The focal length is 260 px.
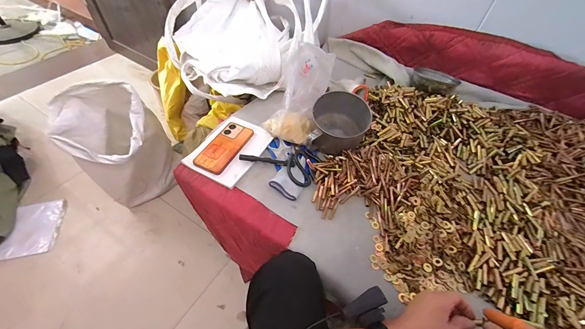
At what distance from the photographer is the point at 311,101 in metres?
0.63

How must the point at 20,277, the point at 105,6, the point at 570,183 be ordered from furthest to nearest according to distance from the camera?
1. the point at 105,6
2. the point at 20,277
3. the point at 570,183

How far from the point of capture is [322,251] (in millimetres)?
505

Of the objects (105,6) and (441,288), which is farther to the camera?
(105,6)

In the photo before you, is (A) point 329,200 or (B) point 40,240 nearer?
(A) point 329,200

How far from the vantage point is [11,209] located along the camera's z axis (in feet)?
3.08

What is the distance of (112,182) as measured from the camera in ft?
2.80

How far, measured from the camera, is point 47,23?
6.561 feet

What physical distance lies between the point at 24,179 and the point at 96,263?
49.8 centimetres

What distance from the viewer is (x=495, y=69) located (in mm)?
768

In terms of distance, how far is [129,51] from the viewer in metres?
1.57

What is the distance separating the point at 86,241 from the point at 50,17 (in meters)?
2.13

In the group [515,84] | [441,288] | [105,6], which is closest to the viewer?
[441,288]

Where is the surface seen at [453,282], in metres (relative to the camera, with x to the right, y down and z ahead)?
(0.300, 0.221, 0.484)

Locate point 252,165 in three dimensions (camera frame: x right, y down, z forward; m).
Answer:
(-0.098, 0.003, 0.629)

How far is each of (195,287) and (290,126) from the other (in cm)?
61.0

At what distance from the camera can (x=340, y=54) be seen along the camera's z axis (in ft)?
3.17

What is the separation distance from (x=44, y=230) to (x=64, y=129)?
0.43 metres

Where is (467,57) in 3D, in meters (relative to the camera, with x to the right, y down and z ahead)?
(0.543, -0.330, 0.803)

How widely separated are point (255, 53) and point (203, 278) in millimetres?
732

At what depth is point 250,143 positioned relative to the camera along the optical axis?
2.200 ft

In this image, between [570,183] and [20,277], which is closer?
[570,183]

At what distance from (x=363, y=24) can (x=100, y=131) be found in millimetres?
987
